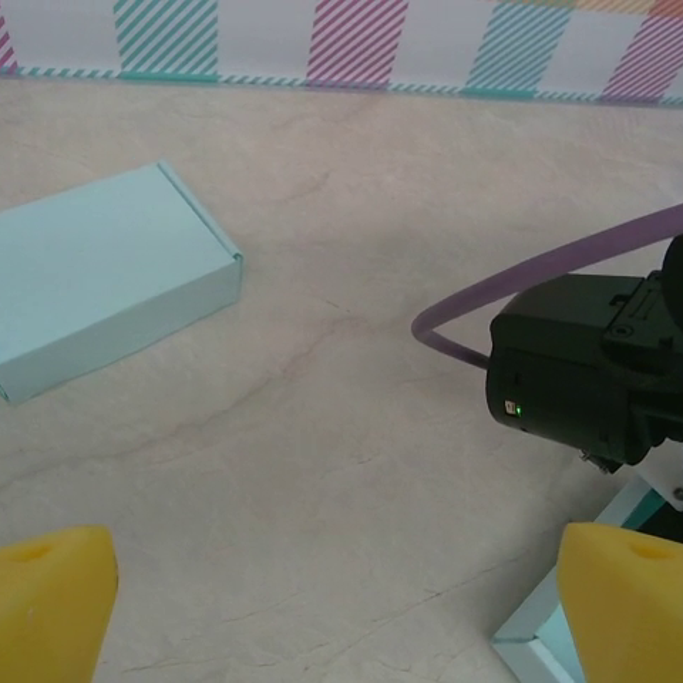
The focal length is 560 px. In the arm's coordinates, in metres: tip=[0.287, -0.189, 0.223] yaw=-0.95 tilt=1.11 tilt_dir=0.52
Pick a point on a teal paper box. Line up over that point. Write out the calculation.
Teal paper box: pixel (63, 283)
Going straight down, the gripper lands: below the image
Gap right in the image ≈ -0.121 m
Gap up in the image ≈ 0.186 m
Image right, in the arm's axes = (cos(yaw), sin(yaw)) = (cos(-0.95), sin(-0.95)) = (0.582, -0.813)
Image up, in the arm's axes = (-sin(yaw), cos(yaw)) = (0.813, 0.582)
Move = gap right × image right + gap up × image up = -0.121 × (0.582, -0.813) + 0.186 × (0.813, 0.582) = (0.081, 0.207) m
Target = tip + move = (0.287, -0.189) + (0.081, 0.207) = (0.368, 0.018) m
Distance to move = √(0.081² + 0.207²) = 0.222 m
Lined up to begin with (within 0.02 m)? 0.222 ≥ 0.02, so no
